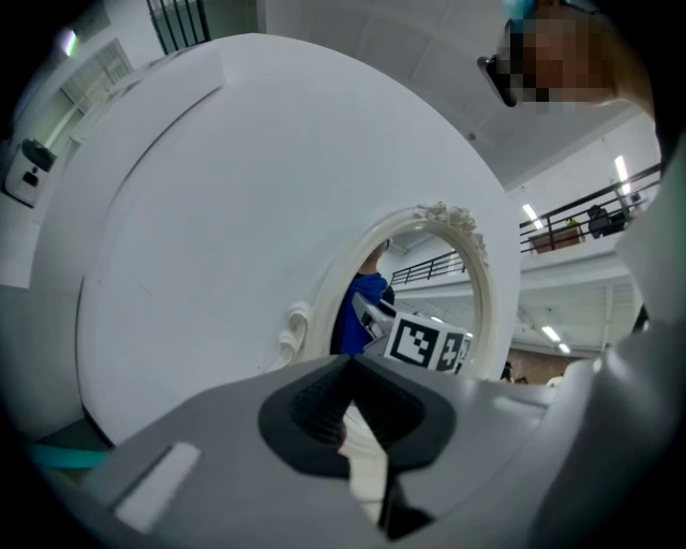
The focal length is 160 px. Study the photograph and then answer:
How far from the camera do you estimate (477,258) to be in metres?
0.419

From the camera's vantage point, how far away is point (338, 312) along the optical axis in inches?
13.09

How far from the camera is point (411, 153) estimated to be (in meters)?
0.466

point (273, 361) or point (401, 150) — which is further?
point (401, 150)

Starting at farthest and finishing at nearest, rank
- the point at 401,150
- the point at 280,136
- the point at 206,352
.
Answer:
the point at 401,150, the point at 280,136, the point at 206,352

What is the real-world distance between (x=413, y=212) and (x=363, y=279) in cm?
21.9

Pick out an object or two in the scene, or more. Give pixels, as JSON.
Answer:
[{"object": "mirror", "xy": [429, 284]}]

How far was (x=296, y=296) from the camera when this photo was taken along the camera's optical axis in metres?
0.329

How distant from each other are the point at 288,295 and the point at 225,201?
0.283 meters

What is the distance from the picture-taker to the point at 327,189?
373 millimetres

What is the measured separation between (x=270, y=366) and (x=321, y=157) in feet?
1.760

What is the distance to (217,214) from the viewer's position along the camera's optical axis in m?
0.311

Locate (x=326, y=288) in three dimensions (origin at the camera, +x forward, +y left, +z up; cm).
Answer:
(31.4, 4.1, -2.9)

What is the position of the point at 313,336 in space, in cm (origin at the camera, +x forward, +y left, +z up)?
(29.2, 6.4, -11.7)

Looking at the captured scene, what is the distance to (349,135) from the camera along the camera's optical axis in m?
0.425

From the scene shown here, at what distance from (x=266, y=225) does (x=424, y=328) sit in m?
0.360

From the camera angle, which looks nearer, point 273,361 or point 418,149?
point 273,361

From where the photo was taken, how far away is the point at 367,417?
8.9 centimetres
